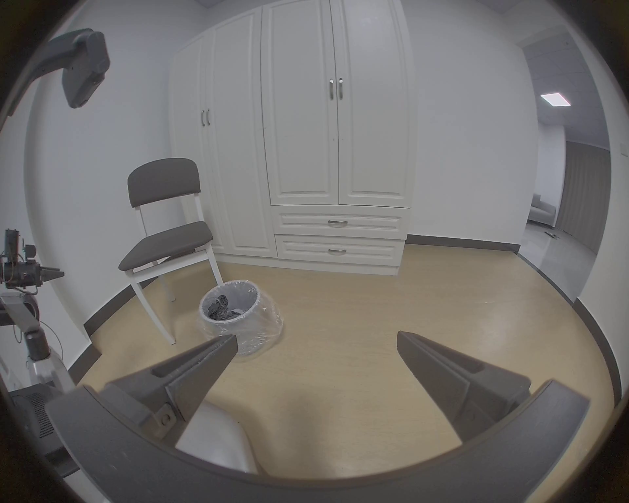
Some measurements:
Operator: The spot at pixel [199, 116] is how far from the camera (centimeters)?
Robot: roughly 76.6 cm
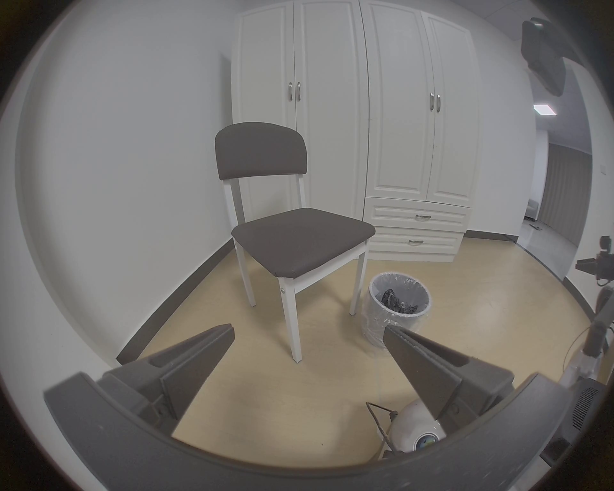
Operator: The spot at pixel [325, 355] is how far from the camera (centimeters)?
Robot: roughly 56.0 cm
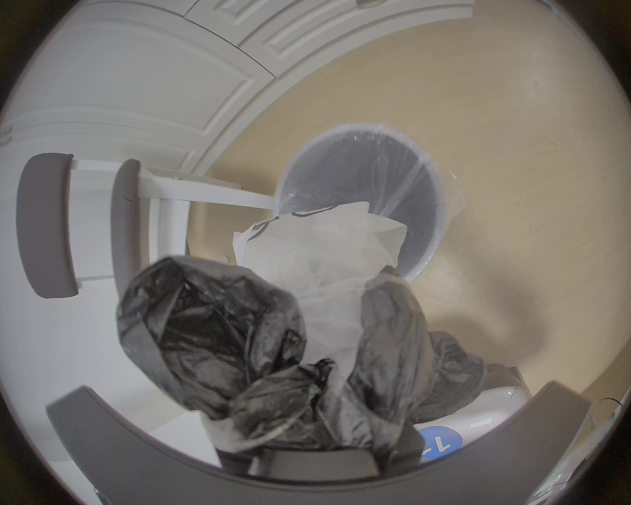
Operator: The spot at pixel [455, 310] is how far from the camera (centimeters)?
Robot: roughly 33.6 cm
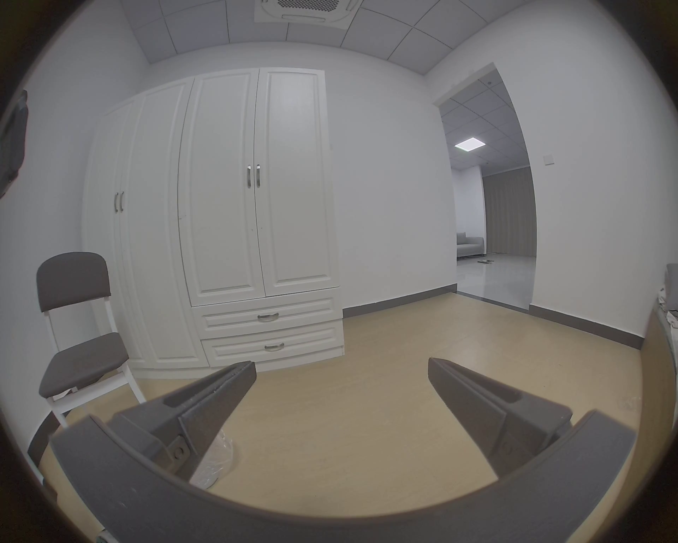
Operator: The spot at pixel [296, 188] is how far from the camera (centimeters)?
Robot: roughly 85.3 cm
